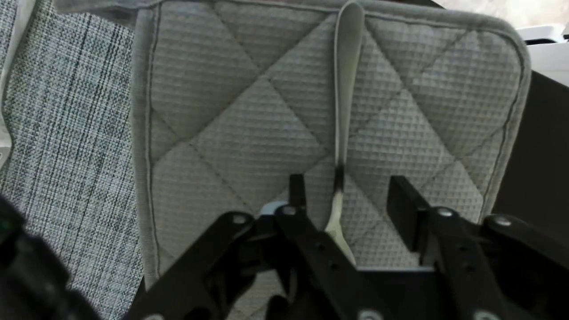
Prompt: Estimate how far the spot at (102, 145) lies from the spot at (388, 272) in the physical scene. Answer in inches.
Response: Roughly 10.1in.

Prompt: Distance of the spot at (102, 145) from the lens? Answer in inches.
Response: Roughly 10.7in.

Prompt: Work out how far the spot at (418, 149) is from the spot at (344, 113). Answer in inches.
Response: Roughly 1.8in.

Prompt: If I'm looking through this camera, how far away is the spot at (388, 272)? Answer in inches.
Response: Roughly 3.8in.

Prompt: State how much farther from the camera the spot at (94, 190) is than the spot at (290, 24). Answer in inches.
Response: Roughly 5.1in.

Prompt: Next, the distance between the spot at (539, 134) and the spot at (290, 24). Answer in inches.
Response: Roughly 11.2in.

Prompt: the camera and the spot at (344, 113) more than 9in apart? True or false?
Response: False.

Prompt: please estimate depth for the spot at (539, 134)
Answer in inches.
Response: Roughly 12.0in.

